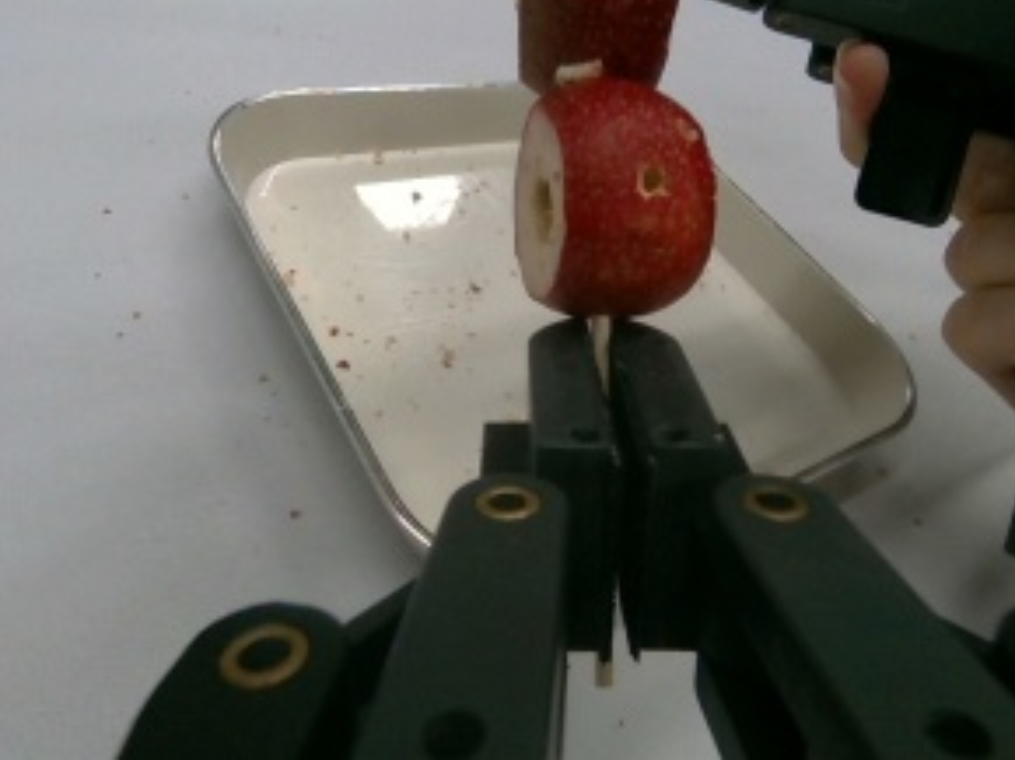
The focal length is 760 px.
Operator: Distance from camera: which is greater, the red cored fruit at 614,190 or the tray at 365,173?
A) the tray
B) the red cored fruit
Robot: A
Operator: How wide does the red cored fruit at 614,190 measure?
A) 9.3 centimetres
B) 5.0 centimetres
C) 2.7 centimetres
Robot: C
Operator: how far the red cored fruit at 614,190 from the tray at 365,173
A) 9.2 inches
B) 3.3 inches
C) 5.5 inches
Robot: C
